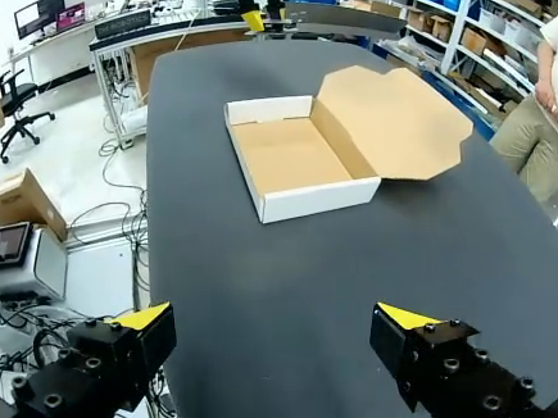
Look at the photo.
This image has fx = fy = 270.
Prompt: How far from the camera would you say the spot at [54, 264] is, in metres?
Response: The spot at [54, 264] sits about 0.775 m away.

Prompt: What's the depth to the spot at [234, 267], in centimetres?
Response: Approximately 25.4 cm.

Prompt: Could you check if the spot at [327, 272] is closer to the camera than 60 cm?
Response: Yes.

